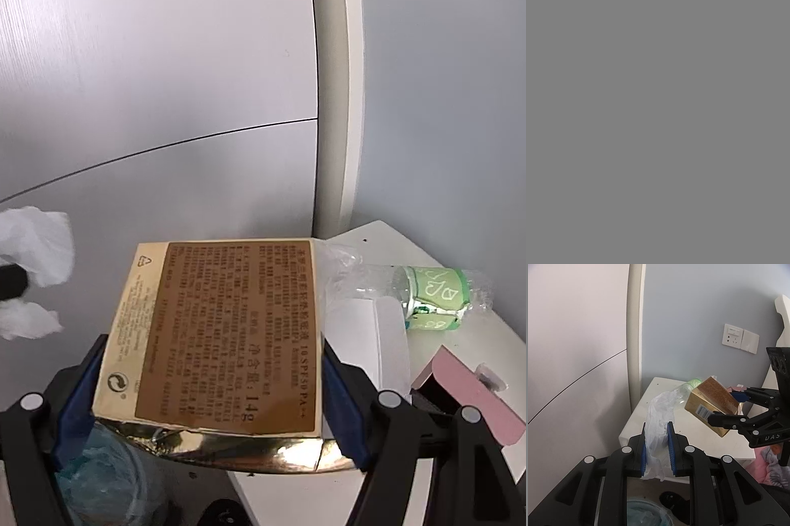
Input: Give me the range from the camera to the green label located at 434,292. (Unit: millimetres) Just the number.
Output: 262
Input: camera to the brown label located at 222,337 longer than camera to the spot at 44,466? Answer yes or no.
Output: Yes.
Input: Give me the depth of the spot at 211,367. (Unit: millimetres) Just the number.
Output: 97
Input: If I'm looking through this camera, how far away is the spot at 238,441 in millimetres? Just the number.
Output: 85
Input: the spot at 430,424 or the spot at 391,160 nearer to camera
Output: spot at 430,424
